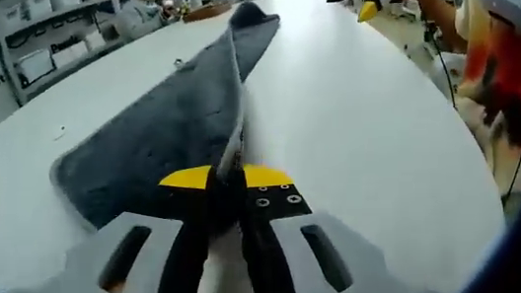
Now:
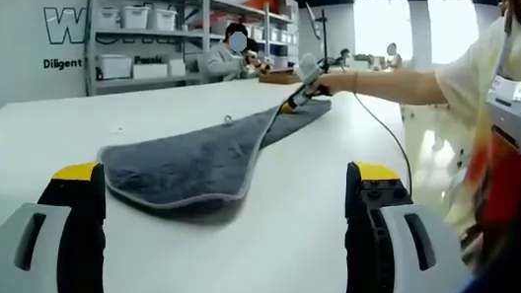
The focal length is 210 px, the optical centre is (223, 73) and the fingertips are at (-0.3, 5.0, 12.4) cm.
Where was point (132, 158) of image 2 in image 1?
[94, 163]
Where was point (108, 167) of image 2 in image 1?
[71, 189]
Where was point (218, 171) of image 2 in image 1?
[215, 118]
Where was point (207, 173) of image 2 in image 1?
[204, 128]
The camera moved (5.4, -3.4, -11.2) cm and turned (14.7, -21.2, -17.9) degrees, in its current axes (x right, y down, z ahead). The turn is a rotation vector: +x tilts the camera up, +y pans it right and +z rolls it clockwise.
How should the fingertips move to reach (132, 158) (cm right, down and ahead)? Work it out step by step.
Match in image 1: (94, 163)
Lens distortion: too large to triangulate
Estimated depth ~ 31.6 cm
Right of the camera ~ -15.8 cm
Down from the camera ~ 14.7 cm
Offset = (right, down, depth) - fingertips = (-15.8, 14.7, 31.6) - (-0.3, 5.0, 12.4) = (-15.5, 9.7, 19.2) cm
Would closing now pinch that exact spot? no
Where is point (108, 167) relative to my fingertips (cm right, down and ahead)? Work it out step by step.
Match in image 1: (71, 189)
Lens distortion: too large to triangulate
Estimated depth ~ 27.3 cm
Right of the camera ~ -18.5 cm
Down from the camera ~ 15.0 cm
Offset = (right, down, depth) - fingertips = (-18.5, 15.0, 27.3) - (-0.3, 5.0, 12.4) = (-18.2, 10.0, 14.9) cm
Would closing now pinch that exact spot? no
